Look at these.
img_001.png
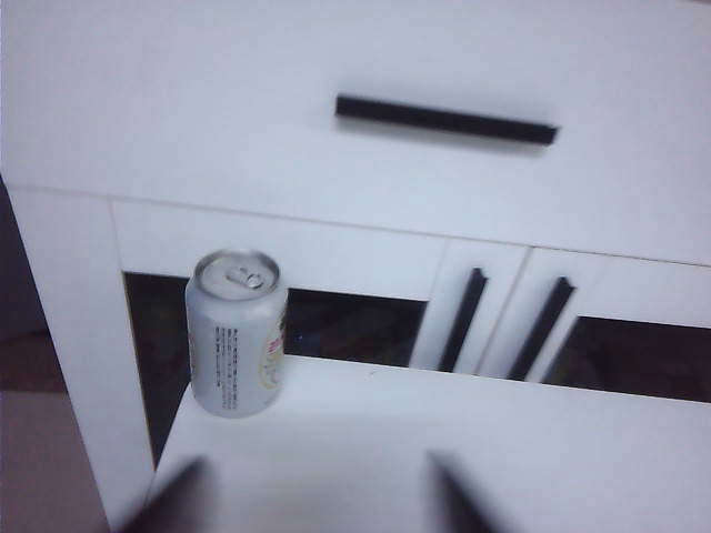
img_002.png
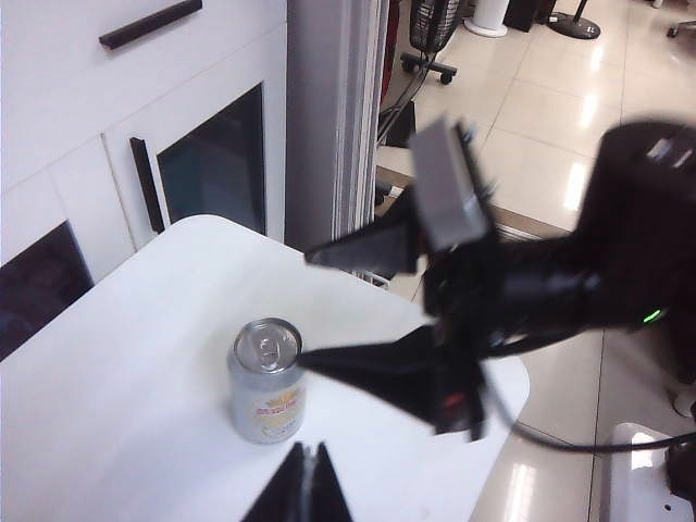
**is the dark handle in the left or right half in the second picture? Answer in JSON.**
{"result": "left"}

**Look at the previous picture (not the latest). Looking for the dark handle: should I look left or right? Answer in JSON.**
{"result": "right"}

